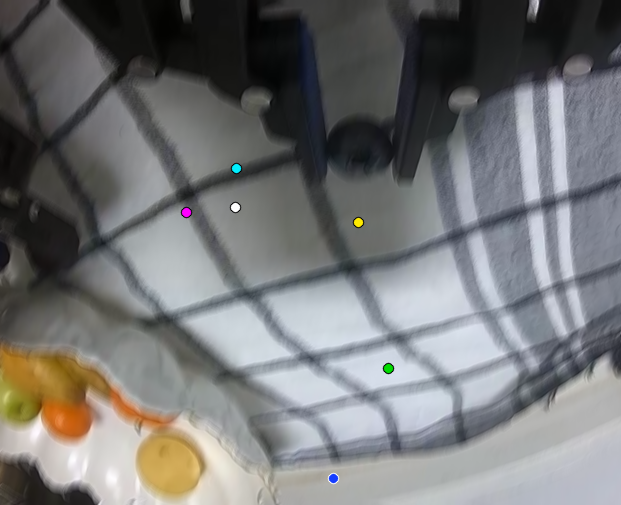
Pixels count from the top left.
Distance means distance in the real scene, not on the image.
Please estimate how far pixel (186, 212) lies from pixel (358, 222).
~3.1 inches.
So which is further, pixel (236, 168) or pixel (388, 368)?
Pixel (388, 368).
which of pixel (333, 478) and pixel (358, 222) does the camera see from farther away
Pixel (333, 478).
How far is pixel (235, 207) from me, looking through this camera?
~6.5 inches.
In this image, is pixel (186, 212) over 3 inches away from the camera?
Yes.
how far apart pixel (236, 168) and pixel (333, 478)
~12.7 inches.
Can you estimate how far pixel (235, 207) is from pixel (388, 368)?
~5.5 inches.
